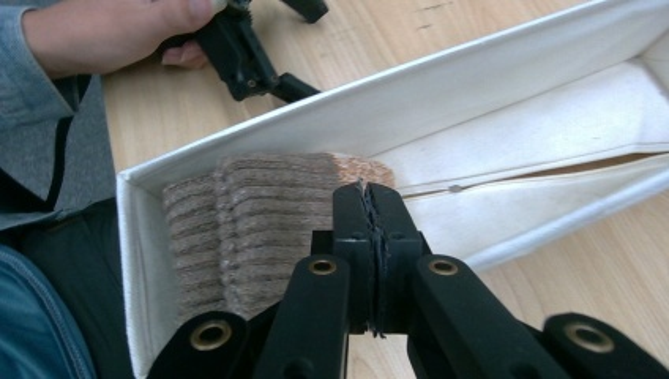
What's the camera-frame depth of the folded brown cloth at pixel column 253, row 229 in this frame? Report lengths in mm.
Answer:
The camera is 163 millimetres from the folded brown cloth at pixel column 253, row 229.
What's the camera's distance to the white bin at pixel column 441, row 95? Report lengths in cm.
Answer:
Its depth is about 22.2 centimetres.
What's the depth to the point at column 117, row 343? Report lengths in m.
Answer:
Somewhere near 0.288 metres.
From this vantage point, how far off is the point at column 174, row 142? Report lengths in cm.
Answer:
Estimated at 28.1 centimetres.
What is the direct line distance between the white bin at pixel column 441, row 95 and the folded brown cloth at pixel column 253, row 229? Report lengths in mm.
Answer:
The distance is about 146 millimetres.
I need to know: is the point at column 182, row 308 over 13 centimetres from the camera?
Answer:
Yes
